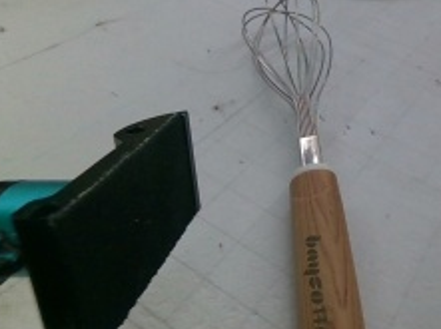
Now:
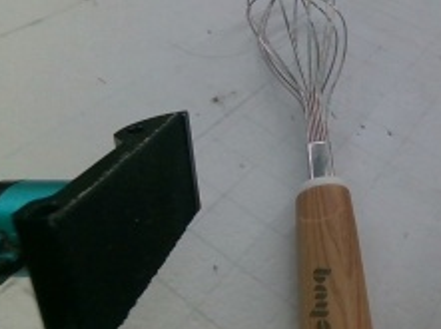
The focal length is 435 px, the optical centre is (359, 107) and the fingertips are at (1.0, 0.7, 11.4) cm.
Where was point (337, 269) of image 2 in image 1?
[326, 235]
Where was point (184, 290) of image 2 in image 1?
[194, 263]
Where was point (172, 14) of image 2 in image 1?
[175, 36]
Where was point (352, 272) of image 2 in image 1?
[339, 238]
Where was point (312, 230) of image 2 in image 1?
[304, 206]
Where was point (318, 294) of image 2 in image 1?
[310, 256]
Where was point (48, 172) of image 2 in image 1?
[52, 172]
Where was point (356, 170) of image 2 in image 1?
[342, 163]
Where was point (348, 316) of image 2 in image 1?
[336, 272]
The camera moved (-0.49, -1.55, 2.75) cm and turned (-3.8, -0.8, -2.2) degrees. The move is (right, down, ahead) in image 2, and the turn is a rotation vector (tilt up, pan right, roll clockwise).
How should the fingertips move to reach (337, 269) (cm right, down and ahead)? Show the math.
Match in image 1: (326, 235)
Lens distortion: small
Corrected for the turn = (326, 235) rotated by (3.8, 0.8, 2.2) degrees = (328, 203)
Parallax in y = 203 - 269 = -66 px
Pixels from centre = 203 - 107 = 96 px
Depth = (focal length · move down - pixels from centre · move ahead) / parallax = (435 · (-1.55) - 96 · 2.75) / (-66) = (-674.25 - 264) / (-66) = -938.25 / (-66) = 14.2 cm
Right of the camera = (x - centre x) · depth / focal length = (337 - 359) · 14.2 / 435 = -0.7 cm
Down from the camera = (y - centre y) · depth / focal length = (269 - 107) · 14.2 / 435 = 5.3 cm
Offset = (right, down, depth) - fingertips = (-0.7, 5.3, 14.2) - (1.0, 0.7, 11.4) = (-1.7, 4.6, 2.8) cm
Between the fingers? no
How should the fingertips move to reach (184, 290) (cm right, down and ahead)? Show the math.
Match in image 1: (194, 263)
Lens distortion: small
Corrected for the turn = (194, 263) rotated by (3.8, 0.8, 2.2) degrees = (199, 224)
Parallax in y = 224 - 290 = -66 px
Pixels from centre = 224 - 107 = 117 px
Depth = (focal length · move down - pixels from centre · move ahead) / parallax = (435 · (-1.55) - 117 · 2.75) / (-66) = (-674.25 - 321.75) / (-66) = -996 / (-66) = 15.1 cm
Right of the camera = (x - centre x) · depth / focal length = (184 - 359) · 15.1 / 435 = -6.1 cm
Down from the camera = (y - centre y) · depth / focal length = (290 - 107) · 15.1 / 435 = 6.4 cm
Offset = (right, down, depth) - fingertips = (-6.1, 6.4, 15.1) - (1.0, 0.7, 11.4) = (-7.1, 5.7, 3.7) cm
Between the fingers? no
